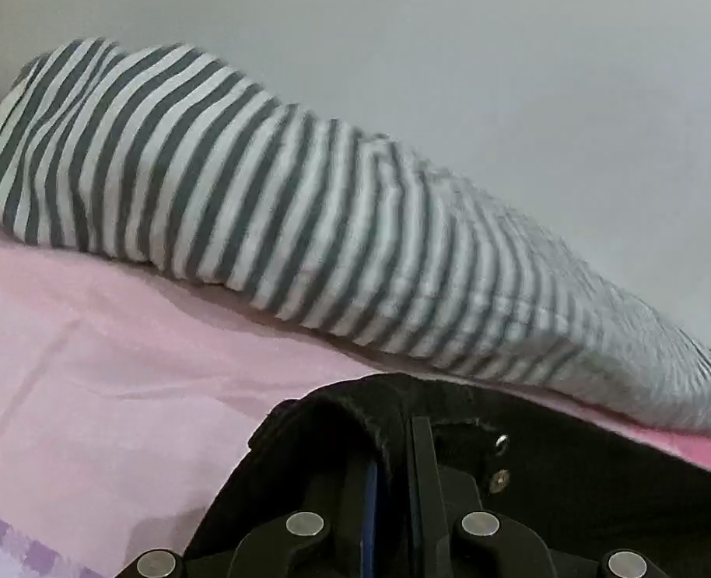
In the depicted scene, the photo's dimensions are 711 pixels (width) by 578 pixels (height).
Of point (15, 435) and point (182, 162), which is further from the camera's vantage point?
point (182, 162)

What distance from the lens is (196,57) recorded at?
0.291 m

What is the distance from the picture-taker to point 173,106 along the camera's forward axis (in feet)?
0.807

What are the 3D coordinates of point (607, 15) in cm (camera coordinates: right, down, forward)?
(21.1, -23.9, 32.3)

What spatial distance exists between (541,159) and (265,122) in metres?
0.269

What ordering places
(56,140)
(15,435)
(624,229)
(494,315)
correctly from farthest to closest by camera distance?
(624,229) > (494,315) > (56,140) > (15,435)

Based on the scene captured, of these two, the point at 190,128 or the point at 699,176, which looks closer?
the point at 190,128

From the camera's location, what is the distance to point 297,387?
0.904 ft

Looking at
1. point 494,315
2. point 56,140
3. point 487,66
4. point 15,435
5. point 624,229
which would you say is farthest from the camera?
point 624,229

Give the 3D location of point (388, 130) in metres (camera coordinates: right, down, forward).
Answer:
(0.028, -0.140, 0.409)

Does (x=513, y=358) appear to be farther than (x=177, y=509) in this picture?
Yes

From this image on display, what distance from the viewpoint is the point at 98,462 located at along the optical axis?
0.194m

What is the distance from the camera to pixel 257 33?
36.4 cm

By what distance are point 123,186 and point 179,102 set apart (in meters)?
0.058

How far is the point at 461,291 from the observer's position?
0.288m

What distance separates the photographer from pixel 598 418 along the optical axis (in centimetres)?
39.3

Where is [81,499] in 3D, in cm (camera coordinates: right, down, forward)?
(-12.7, 9.4, 17.8)

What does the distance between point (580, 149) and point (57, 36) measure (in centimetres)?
52.3

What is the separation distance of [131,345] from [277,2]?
11.57 inches

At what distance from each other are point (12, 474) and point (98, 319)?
10.1 centimetres

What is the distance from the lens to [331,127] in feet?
1.021

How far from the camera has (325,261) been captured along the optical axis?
262mm
